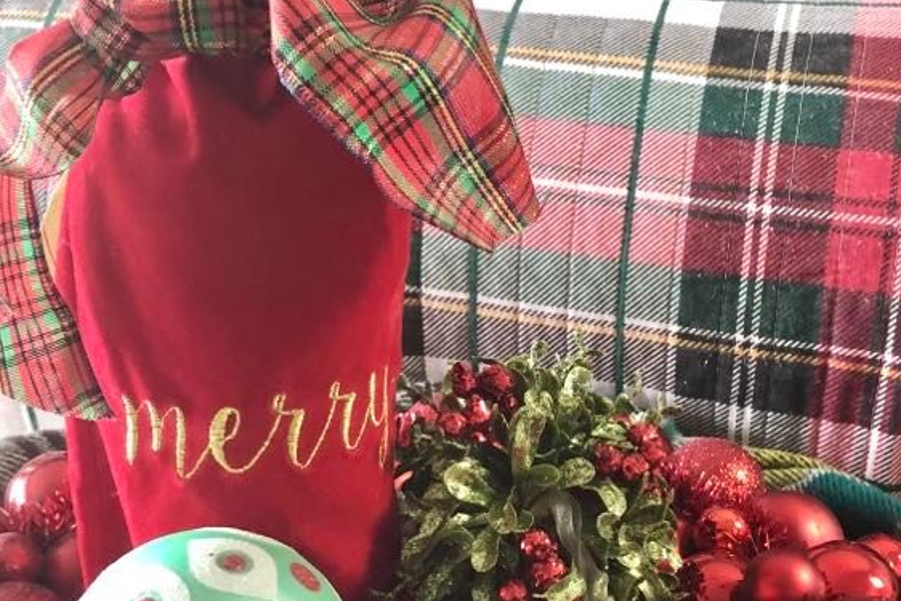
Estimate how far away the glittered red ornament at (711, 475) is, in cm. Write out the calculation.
Edge pixels: (670, 475), (762, 475)
Real span ≈ 5.0 cm
Apparent span = 762 - 670 = 92 px
Focal length ≈ 1230 px
Distance = focal length * real span / apparent span = 1230 * 5.0 / 92 = 66.8 cm
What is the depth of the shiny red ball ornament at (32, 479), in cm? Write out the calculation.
Edge pixels: (5, 494), (67, 467)
Real span ≈ 3.6 cm
Apparent span = sqrt((67 - 5)^2 + (494 - 467)^2) = 68 px
Distance = focal length * real span / apparent span = 1230 * 3.6 / 68 = 65.1 cm
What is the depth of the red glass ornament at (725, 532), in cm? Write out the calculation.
Edge pixels: (688, 533), (753, 533)
Real span ≈ 3.4 cm
Apparent span = 753 - 688 = 65 px
Distance = focal length * real span / apparent span = 1230 * 3.4 / 65 = 64.3 cm
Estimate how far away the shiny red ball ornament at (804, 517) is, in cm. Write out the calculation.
Edge pixels: (754, 515), (841, 526)
Real span ≈ 4.7 cm
Apparent span = sqrt((841 - 754)^2 + (526 - 515)^2) = 88 px
Distance = focal length * real span / apparent span = 1230 * 4.7 / 88 = 65.7 cm
